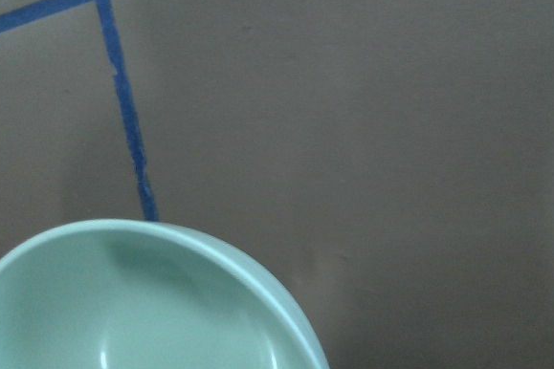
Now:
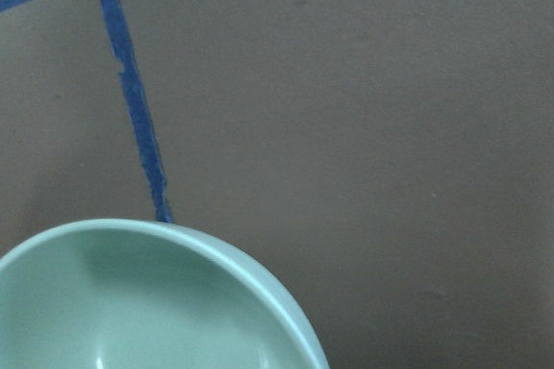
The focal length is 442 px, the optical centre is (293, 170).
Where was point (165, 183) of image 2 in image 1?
[145, 161]
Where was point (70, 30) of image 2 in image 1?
[77, 40]
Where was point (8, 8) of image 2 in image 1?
[31, 20]
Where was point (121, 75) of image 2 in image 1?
[114, 76]
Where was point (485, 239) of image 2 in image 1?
[378, 215]
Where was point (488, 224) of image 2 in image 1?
[380, 203]
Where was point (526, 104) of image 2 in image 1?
[409, 114]
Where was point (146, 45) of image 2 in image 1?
[133, 55]
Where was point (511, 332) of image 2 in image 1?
[395, 287]
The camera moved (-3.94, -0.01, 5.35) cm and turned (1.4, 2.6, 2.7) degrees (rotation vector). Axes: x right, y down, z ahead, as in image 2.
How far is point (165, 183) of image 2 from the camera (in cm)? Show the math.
In image 1: (145, 161)
Lens distortion: small
Without the rotation = (145, 161) rotated by (-1.4, -2.6, -2.7) degrees = (122, 179)
Disparity in x = 122 - 165 = -43 px
Pixels from centre = 122 - 293 = -171 px
Depth = (focal length · move right - pixels from centre · move ahead) / disparity = (442 · (-3.94) - (-171) · 5.35) / (-43) = (-1741.48 - (-914.85)) / (-43) = -826.63 / (-43) = 19.2 cm
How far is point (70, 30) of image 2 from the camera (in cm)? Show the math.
In image 1: (77, 40)
Lens distortion: small
Without the rotation = (77, 40) rotated by (-1.4, -2.6, -2.7) degrees = (47, 60)
Disparity in y = 60 - 30 = 30 px
Pixels from centre = 60 - 170 = -110 px
Depth = (focal length · move down - pixels from centre · move ahead) / disparity = (442 · (-0.01) - (-110) · 5.35) / 30 = (-4.42 - (-588.5)) / 30 = 584.08 / 30 = 19.5 cm
